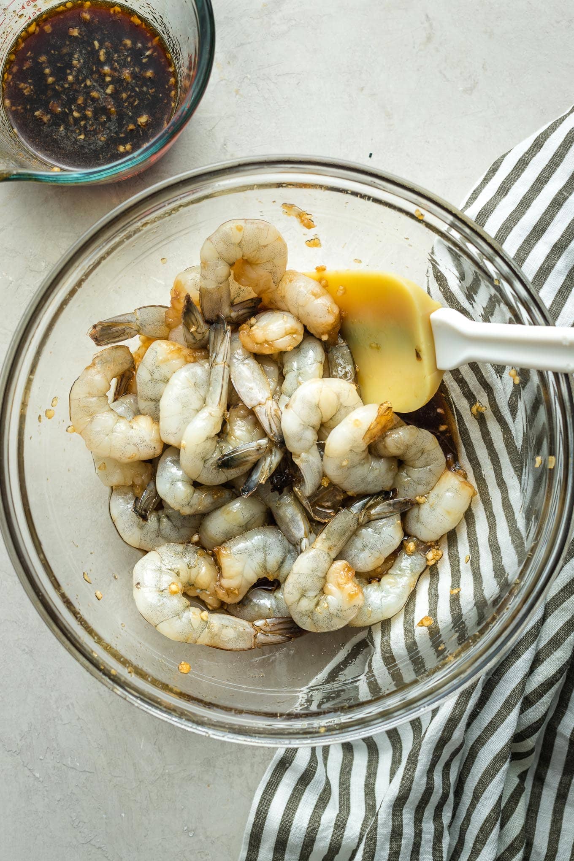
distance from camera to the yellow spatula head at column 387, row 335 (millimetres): 447
